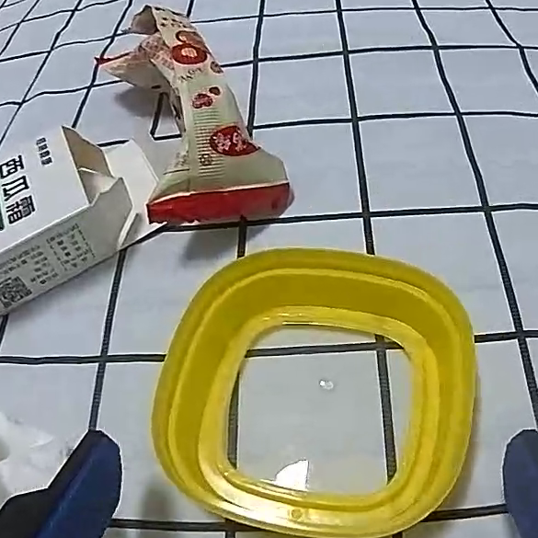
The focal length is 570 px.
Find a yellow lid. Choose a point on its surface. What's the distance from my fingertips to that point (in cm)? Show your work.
Where the fingertips would meet: at (316, 459), depth: about 12.9 cm
Yellow lid: at (332, 288), depth: about 15.1 cm
Forward = object depth - fingertip depth = 15.1 - 12.9 = 2.2 cm
Right of the fingertips: about 0.4 cm
Down from the fingertips: about -4.1 cm
Total distance = sqrt(forward^2 + right^2 + down^2) = sqrt(2.2^2 + 0.4^2 + (-4.1)^2) = 4.7 cm
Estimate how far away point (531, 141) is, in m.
0.19
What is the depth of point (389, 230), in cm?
17.2
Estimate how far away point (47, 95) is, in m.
0.23
